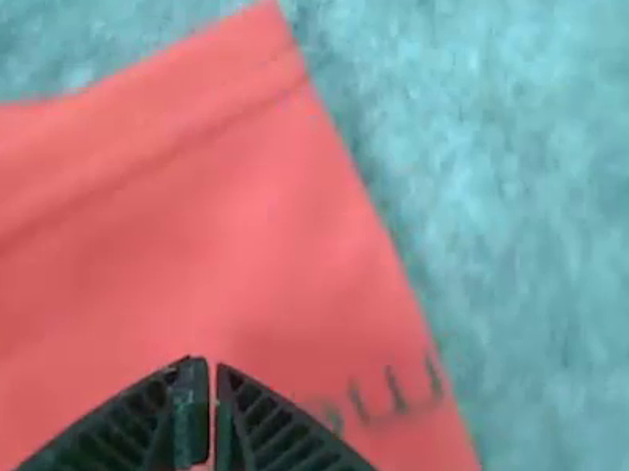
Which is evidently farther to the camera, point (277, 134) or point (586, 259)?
point (586, 259)

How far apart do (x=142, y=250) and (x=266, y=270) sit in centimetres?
2.6

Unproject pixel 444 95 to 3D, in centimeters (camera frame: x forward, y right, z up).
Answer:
(16.1, 2.9, 3.1)

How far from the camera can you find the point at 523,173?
0.167 m

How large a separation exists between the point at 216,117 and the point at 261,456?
0.232 feet

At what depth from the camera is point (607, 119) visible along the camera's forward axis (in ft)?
0.550

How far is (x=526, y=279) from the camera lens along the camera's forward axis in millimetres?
173

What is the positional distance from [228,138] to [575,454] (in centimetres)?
12.1

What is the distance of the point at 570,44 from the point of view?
6.41 inches

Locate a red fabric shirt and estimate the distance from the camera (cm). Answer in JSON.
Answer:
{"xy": [72, 265], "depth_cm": 14.3}

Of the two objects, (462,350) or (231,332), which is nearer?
(231,332)

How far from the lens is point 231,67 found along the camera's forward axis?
5.75 inches

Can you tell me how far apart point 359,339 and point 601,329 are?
0.065 meters

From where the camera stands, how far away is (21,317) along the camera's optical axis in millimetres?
143

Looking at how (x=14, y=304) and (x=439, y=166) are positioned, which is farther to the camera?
(x=439, y=166)

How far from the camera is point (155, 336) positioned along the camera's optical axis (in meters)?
0.148

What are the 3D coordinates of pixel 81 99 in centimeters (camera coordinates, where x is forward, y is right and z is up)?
(14.3, -4.8, 2.8)

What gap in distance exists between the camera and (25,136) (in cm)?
13.9
